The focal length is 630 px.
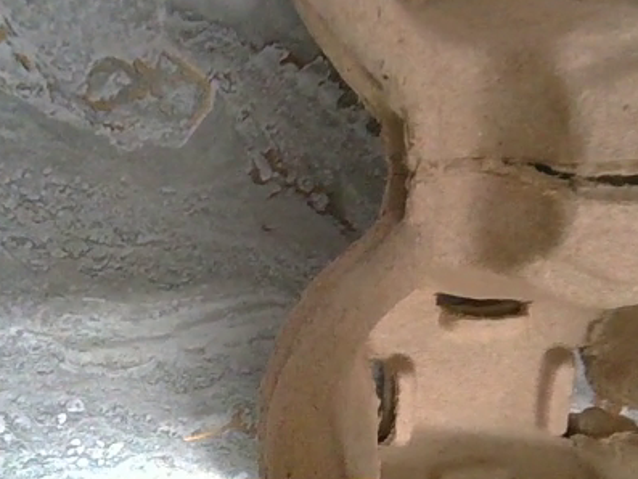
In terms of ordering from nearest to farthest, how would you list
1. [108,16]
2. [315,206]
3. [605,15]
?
1. [605,15]
2. [108,16]
3. [315,206]

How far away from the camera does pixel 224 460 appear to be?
0.132 metres

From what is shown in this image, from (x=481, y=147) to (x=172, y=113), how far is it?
0.055 meters

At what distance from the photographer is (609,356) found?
0.138m

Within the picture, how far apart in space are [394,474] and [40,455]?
73 millimetres

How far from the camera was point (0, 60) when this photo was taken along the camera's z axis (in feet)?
0.330

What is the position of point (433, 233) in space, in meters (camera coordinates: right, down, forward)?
(0.016, -0.001, 0.092)

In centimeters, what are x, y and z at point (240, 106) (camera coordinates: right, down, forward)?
(-1.4, -2.4, 11.7)

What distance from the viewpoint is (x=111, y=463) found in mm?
123

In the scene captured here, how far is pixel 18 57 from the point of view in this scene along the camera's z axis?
0.101 meters

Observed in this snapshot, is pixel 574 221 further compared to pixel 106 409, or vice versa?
pixel 106 409

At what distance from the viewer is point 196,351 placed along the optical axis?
0.124 meters

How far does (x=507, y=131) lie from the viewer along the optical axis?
0.088 metres

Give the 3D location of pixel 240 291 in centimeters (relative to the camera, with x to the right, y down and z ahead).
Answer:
(-1.6, 1.0, 12.5)

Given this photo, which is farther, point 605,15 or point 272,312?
point 272,312

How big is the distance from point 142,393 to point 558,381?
9.0cm

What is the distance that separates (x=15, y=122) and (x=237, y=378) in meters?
0.064

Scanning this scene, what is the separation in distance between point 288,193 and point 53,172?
0.043 metres

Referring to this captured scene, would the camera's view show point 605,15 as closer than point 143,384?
Yes

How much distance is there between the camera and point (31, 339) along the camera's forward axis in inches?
4.40

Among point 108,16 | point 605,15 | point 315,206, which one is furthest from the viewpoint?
point 315,206

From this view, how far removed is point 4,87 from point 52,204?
0.020 m

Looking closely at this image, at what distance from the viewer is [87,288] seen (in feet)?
0.372
